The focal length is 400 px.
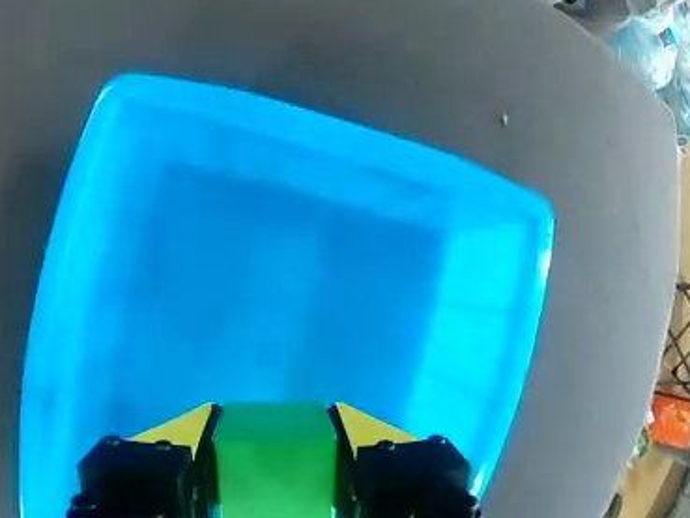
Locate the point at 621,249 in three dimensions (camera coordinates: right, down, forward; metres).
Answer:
(0.203, -0.008, 0.236)

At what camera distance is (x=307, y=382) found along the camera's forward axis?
183 millimetres

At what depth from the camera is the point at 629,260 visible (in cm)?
23.9

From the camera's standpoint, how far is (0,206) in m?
0.151

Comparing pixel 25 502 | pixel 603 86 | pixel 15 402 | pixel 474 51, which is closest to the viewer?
pixel 25 502

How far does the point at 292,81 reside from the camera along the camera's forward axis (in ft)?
0.614

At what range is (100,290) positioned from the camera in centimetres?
15.0

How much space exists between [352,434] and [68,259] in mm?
99

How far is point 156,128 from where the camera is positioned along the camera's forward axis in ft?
0.434

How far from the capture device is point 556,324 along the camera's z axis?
21.9 cm

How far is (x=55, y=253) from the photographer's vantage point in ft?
0.317

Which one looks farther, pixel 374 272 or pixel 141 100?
pixel 374 272

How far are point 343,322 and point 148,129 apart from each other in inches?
4.81

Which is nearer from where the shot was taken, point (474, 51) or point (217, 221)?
point (217, 221)

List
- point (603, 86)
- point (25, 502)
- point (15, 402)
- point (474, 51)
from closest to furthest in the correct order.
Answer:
1. point (25, 502)
2. point (15, 402)
3. point (474, 51)
4. point (603, 86)

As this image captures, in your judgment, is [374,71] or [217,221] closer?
[217,221]

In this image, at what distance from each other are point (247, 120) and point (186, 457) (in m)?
0.095

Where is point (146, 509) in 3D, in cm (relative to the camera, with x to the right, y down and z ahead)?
(-3.6, 4.8, 5.7)

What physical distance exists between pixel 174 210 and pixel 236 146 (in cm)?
5.2

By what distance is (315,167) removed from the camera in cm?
14.4

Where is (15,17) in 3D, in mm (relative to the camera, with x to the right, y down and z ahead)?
(-203, -161, 151)

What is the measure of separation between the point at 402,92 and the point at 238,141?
0.354 feet

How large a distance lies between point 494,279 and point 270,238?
0.332 feet
